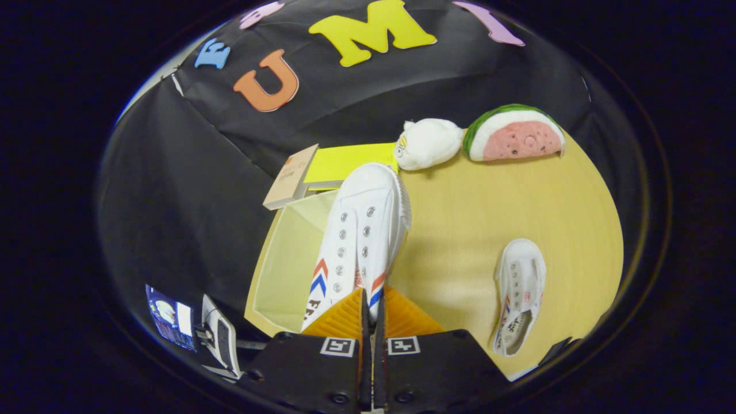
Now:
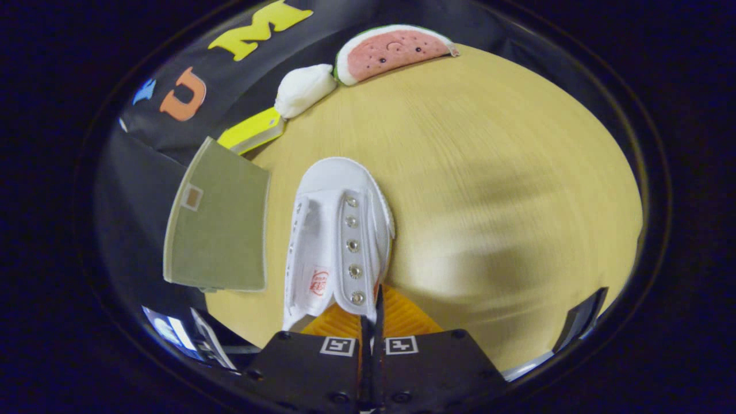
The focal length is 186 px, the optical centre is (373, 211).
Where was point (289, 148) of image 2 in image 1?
[415, 212]
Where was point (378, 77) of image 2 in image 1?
[500, 163]
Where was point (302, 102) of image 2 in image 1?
[427, 161]
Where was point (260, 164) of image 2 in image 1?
hidden
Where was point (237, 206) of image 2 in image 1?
hidden
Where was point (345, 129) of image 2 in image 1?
[478, 222]
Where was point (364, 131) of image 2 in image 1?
[494, 232]
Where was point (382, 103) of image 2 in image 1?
[506, 205]
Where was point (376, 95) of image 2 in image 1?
[501, 191]
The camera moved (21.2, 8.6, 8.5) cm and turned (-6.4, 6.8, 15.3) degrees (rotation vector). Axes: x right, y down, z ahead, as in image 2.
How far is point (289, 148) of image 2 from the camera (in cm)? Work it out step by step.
Match in image 1: (415, 212)
Lens distortion: too large to triangulate
Estimated depth ≈ 33.5 cm
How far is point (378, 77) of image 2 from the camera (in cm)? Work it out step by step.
Match in image 1: (500, 163)
Lens distortion: too large to triangulate
Estimated depth ≈ 31.1 cm
